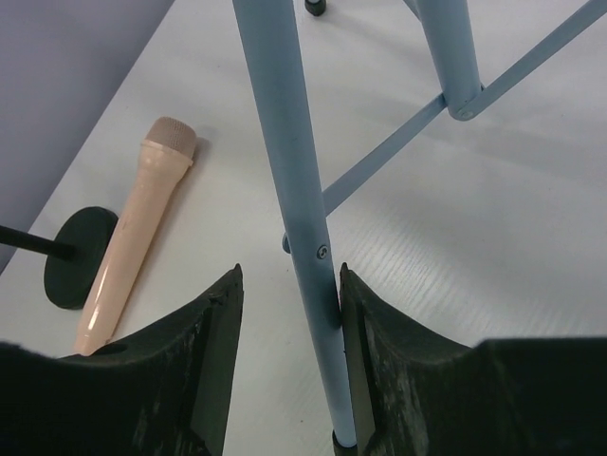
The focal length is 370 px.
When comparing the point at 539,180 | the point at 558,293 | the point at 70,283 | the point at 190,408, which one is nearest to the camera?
the point at 190,408

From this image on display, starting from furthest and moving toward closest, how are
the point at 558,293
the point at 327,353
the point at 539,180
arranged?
the point at 539,180
the point at 558,293
the point at 327,353

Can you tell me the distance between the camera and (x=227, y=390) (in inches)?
4.65

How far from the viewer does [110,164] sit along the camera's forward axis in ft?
1.472

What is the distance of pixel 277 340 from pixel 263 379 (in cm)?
2.8

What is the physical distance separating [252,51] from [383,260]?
18.0cm

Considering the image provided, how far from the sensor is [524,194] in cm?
21.1

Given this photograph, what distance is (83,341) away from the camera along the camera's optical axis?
1.081 ft

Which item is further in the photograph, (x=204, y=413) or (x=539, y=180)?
(x=539, y=180)

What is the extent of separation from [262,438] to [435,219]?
0.181 meters

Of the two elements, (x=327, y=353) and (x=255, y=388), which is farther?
(x=255, y=388)

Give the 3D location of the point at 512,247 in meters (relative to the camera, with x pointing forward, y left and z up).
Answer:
(0.206, -0.115, -0.010)

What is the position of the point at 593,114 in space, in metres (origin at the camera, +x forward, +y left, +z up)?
(0.206, -0.161, 0.065)

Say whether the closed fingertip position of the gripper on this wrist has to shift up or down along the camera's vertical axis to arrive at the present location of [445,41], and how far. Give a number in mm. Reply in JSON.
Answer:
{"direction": "up", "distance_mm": 101}

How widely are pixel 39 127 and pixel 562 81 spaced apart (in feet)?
1.951

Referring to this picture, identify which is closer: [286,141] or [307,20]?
[286,141]

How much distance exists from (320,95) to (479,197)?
0.160 meters

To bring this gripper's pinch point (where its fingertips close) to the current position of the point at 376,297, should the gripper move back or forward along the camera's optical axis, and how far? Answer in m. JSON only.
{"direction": "back", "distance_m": 0.037}

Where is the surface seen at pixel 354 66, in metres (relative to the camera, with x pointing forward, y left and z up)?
(0.305, -0.039, 0.134)

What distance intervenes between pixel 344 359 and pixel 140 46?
1.906 ft

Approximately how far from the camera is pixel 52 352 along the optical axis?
0.390 m

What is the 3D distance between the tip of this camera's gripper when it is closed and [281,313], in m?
0.125

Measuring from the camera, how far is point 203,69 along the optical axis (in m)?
0.413

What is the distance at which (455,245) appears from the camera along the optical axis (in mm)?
221

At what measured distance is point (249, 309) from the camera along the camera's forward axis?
28.1 cm

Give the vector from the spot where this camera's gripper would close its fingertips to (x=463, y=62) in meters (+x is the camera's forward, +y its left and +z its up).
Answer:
(0.020, -0.078, 0.097)

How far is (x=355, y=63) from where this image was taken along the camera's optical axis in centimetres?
30.5
